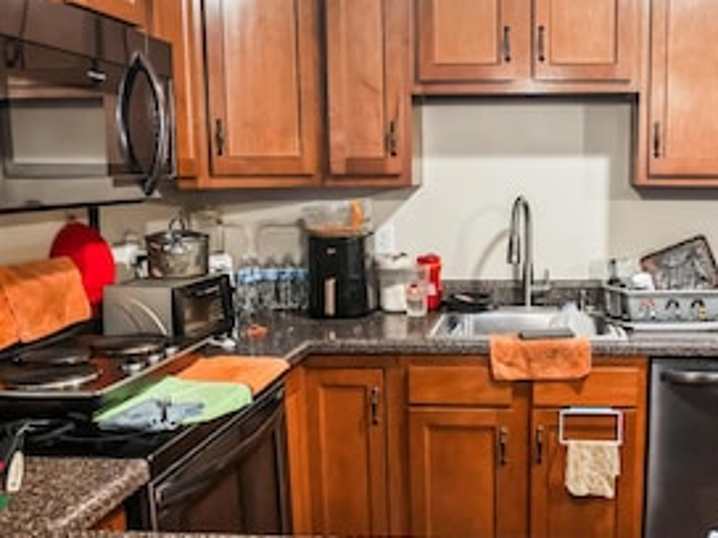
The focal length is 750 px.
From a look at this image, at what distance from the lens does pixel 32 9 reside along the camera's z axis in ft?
5.57

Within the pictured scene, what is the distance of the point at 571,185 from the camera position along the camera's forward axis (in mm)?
2890

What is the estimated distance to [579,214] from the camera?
2.89m

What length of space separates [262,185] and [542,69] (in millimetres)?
1065

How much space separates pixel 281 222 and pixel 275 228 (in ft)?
0.12

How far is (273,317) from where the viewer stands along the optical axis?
9.60ft

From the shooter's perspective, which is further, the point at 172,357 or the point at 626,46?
the point at 626,46

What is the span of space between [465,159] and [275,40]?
82 cm

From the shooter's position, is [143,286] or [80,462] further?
[143,286]

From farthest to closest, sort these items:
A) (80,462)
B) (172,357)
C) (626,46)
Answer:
(626,46), (172,357), (80,462)

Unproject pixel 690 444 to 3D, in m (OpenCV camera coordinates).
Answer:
(1.05, 0.56, 2.22)

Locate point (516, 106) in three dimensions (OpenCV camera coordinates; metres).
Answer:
(0.63, -0.63, 2.91)

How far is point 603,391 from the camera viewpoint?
2.28 metres

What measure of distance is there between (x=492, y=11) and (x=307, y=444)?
1.60 meters

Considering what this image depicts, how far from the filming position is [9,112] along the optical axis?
164 cm

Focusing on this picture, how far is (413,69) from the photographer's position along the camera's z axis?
8.93 feet

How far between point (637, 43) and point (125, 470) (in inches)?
81.6

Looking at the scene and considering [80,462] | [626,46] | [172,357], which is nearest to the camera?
[80,462]

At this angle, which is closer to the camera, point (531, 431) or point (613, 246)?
point (531, 431)

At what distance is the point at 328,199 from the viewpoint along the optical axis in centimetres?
319

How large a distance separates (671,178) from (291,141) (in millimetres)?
1358

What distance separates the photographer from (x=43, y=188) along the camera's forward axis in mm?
1730

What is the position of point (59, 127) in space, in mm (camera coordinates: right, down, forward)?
(-621, -300, 1796)
